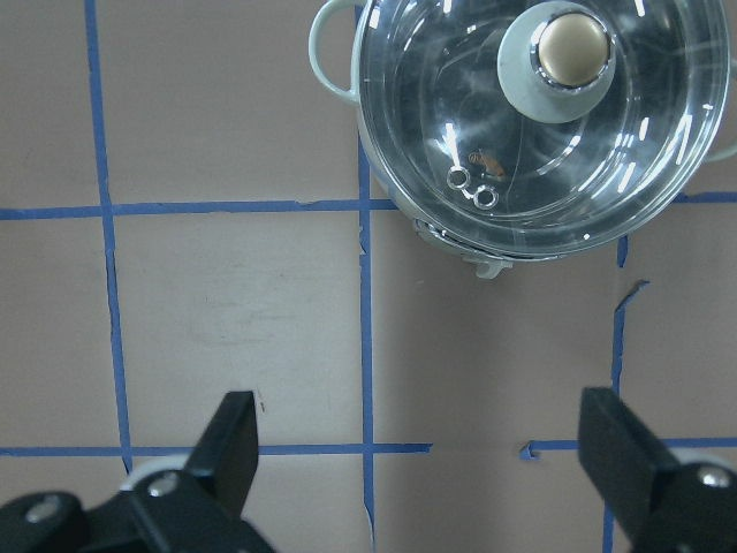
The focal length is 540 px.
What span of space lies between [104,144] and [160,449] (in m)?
0.295

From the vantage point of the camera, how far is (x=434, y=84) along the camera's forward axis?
0.406m

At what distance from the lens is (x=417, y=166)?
376 millimetres

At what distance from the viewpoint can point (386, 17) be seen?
0.350 m

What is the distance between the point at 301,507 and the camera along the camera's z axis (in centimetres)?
53.5

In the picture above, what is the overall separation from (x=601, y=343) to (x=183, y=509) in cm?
48.6

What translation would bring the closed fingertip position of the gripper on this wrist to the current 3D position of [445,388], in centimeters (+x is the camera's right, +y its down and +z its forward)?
(5.3, 7.1, 35.8)

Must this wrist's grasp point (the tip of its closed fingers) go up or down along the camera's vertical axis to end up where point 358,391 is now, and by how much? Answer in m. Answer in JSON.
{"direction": "down", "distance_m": 0.073}

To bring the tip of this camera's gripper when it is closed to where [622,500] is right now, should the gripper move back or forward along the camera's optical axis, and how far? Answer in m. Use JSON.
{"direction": "back", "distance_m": 0.041}

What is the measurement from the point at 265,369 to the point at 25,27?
1.227 ft

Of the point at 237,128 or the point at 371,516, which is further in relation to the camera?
the point at 371,516

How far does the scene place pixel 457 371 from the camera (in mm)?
515

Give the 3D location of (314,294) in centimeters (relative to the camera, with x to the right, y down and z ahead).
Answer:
(-5.9, 1.9, 50.6)

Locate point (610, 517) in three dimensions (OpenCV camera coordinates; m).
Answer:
(0.232, 0.242, 0.534)

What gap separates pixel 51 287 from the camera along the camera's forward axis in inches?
19.91

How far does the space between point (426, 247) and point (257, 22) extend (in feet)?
0.818

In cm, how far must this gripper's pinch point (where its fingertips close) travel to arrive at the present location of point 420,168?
24.5

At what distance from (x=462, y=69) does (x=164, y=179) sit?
28.1cm

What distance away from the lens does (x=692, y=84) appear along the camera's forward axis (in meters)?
0.358

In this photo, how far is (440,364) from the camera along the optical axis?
514 mm

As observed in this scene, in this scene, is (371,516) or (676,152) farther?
(371,516)

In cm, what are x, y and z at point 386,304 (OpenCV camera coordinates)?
(0.8, 2.8, 50.7)

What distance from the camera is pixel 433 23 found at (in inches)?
15.49

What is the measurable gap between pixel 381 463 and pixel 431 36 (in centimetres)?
38.5

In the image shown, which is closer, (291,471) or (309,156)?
(309,156)

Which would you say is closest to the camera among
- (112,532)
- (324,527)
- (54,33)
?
(112,532)

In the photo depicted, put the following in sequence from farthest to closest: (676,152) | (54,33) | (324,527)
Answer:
(324,527), (54,33), (676,152)
